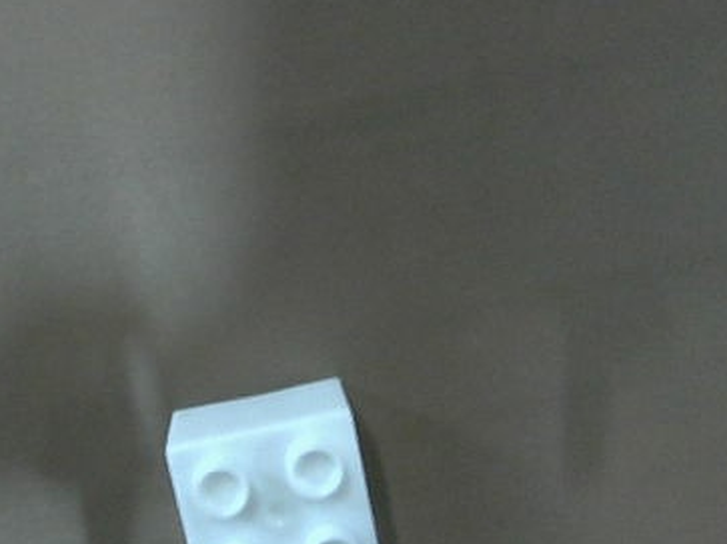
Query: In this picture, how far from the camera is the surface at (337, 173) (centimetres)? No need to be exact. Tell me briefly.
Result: About 17 centimetres.
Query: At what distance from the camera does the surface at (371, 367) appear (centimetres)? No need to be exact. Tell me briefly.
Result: It's roughly 18 centimetres from the lens.
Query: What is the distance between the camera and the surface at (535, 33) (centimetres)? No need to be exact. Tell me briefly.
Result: The camera is 17 centimetres from the surface at (535, 33).
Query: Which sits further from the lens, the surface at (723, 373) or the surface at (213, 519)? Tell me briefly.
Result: Looks like the surface at (723, 373).
